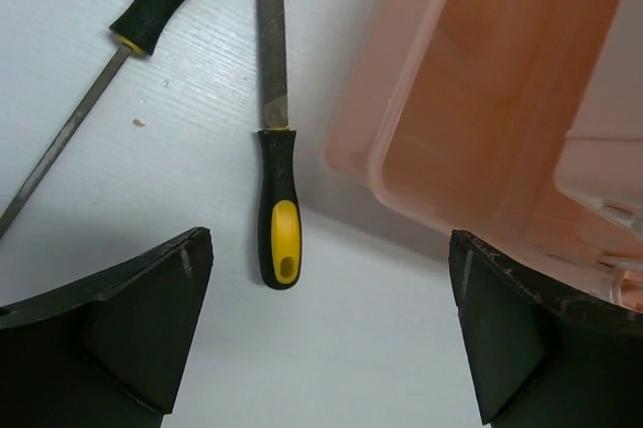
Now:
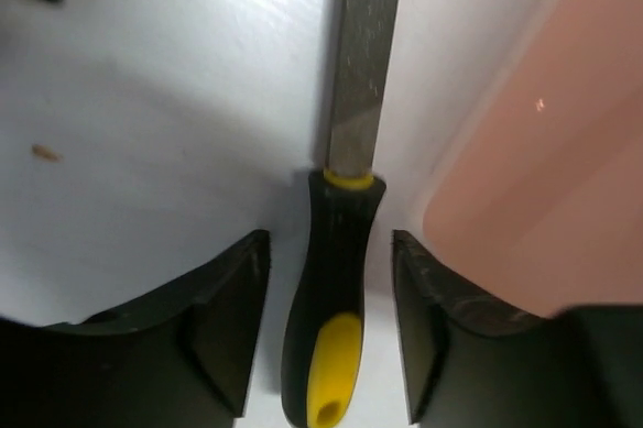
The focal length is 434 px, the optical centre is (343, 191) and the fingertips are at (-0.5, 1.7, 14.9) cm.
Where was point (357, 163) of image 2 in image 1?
[279, 120]
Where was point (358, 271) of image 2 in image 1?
[290, 173]
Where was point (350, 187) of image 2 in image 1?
[277, 130]
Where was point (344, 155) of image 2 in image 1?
[272, 118]
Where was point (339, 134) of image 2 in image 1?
[268, 108]
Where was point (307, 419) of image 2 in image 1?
[275, 272]
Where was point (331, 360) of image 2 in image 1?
[281, 226]
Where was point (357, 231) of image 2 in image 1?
[285, 147]
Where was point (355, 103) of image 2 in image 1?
[274, 93]
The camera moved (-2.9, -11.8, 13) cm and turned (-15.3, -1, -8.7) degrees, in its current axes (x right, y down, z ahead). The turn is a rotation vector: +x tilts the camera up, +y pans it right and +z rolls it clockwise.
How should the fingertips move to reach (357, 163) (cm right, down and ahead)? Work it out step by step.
In image 1: (279, 120)
Lens distortion: small
With the camera's turn undone = (279, 120) rotated by (15.3, 1, 8.7) degrees = (303, -16)
Disparity in y = -16 - 163 = -179 px
Pixels from centre = -16 - 191 = -207 px
Depth = (focal length × move down - pixels from centre × move ahead) / disparity = (434 × (-11.8) - (-207) × 13) / (-179) = (-5121.2 - (-2691)) / (-179) = -2430.2 / (-179) = 13.6 cm
Right of the camera = (x - centre x) × depth / focal length = (357 - 343) × 13.6 / 434 = 0.4 cm
Down from the camera = (y - centre y) × depth / focal length = (163 - 191) × 13.6 / 434 = -0.9 cm
Offset = (right, down, depth) - fingertips = (0.4, -0.9, 13.6) - (-0.5, 1.7, 14.9) = (0.9, -2.6, -1.3) cm
Between the fingers? no
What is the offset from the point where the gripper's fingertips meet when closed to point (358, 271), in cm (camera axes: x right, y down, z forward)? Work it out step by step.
In image 1: (290, 173)
Lens distortion: small
With the camera's turn undone = (290, 173) rotated by (15.3, 1, 8.7) degrees = (308, 45)
Disparity in y = 45 - 271 = -226 px
Pixels from centre = 45 - 191 = -146 px
Depth = (focal length × move down - pixels from centre × move ahead) / disparity = (434 × (-11.8) - (-146) × 13) / (-226) = (-5121.2 - (-1898)) / (-226) = -3223.2 / (-226) = 14.3 cm
Right of the camera = (x - centre x) × depth / focal length = (358 - 343) × 14.3 / 434 = 0.5 cm
Down from the camera = (y - centre y) × depth / focal length = (271 - 191) × 14.3 / 434 = 2.6 cm
Offset = (right, down, depth) - fingertips = (0.5, 2.6, 14.3) - (-0.5, 1.7, 14.9) = (1.0, 0.9, -0.6) cm
Between the fingers? yes
